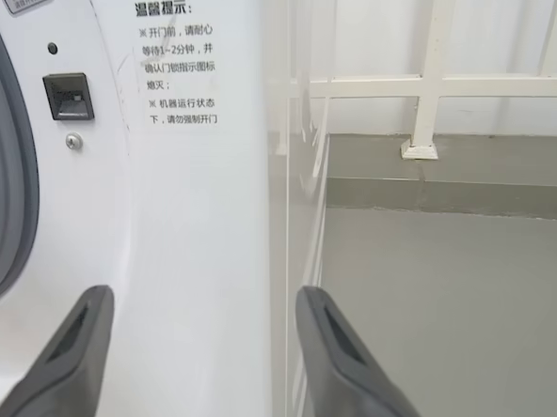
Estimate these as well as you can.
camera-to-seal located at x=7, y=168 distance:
237 mm
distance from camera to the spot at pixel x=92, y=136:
223 mm
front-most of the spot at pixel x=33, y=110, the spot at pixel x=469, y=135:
The spot at pixel x=33, y=110
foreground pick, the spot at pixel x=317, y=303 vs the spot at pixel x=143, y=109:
The spot at pixel x=317, y=303
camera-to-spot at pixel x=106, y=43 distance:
182 mm
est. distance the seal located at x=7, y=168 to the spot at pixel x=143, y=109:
104 mm
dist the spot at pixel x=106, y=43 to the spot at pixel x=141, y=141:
41 mm
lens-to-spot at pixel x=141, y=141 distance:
198 mm
